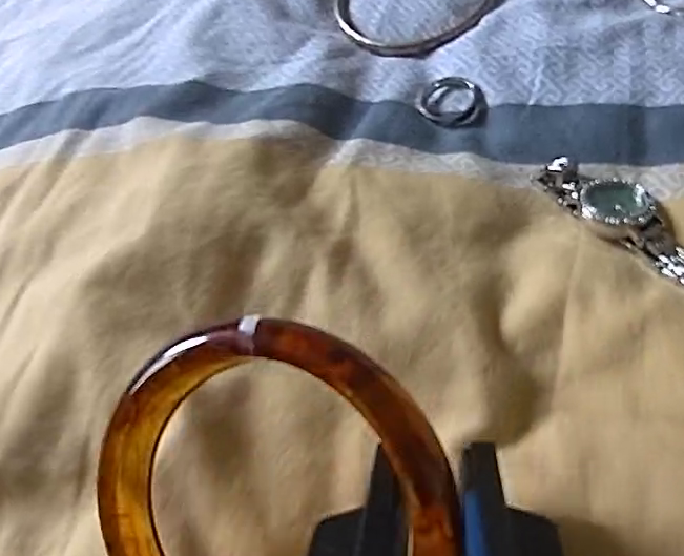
**Checking: how far is the spot at (x=175, y=459) from my camera right now? Use m. Number only.**
0.151

**Depth of the spot at (x=378, y=3) from the viewer? Use m. Number only.**
0.261

**What's the camera depth reading for the spot at (x=23, y=262)? Use m. Number only.**
0.215

**From where this photo was taken, how far away is the spot at (x=338, y=78)? Use m. Number only.**
0.235

**Is the spot at (x=177, y=60) at less than 0.38 m from the camera? Yes or no?**
yes

**I wonder if the spot at (x=354, y=235) is further away from the camera than the spot at (x=46, y=159). Yes or no?**
no

**Any idea how far the spot at (x=354, y=235) is from the spot at (x=46, y=159)? Use m. Number only.**
0.145

**Between the spot at (x=23, y=262) and the spot at (x=177, y=60), what's the distance? Use m. Number only.**
0.107

